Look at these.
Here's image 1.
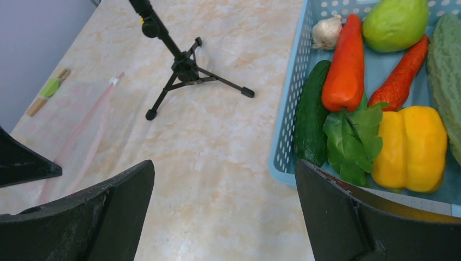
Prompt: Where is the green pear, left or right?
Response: right

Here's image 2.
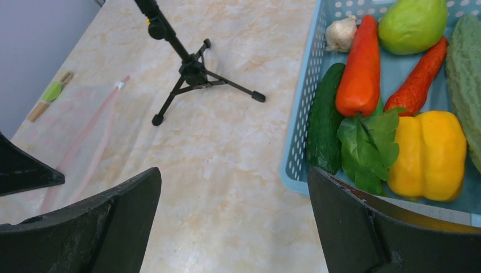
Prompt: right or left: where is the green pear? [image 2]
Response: right

